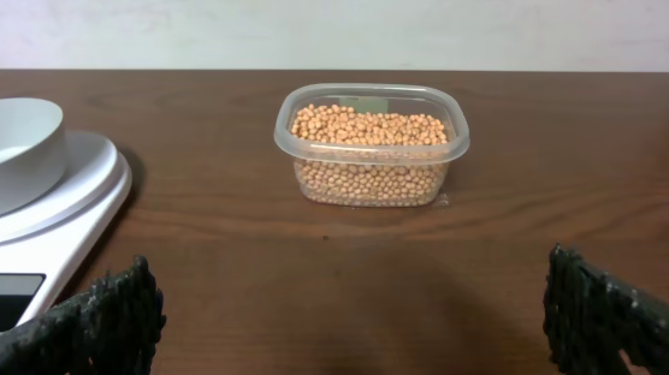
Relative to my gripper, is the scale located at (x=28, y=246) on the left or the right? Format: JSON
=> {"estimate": "left"}
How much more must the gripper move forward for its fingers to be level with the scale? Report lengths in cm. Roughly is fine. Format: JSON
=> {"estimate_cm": 15}
